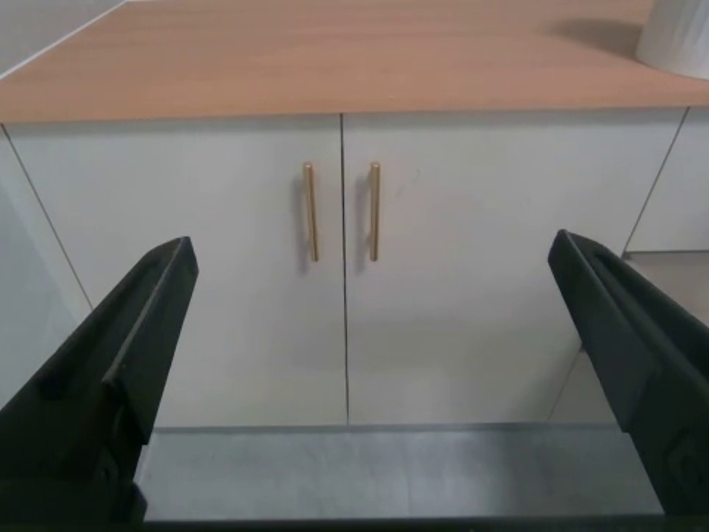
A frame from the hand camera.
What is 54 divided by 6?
It's 9.

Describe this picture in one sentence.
A gripper's two dark fingers face a closed white cabinet with two slim gold-coloured handles and a wood-look top.

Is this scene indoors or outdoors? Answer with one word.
Indoors

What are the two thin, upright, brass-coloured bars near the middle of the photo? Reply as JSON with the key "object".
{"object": "door handles"}

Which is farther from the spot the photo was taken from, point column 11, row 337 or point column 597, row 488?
Point column 597, row 488.

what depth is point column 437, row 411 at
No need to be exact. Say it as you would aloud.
Ninety-six centimetres.

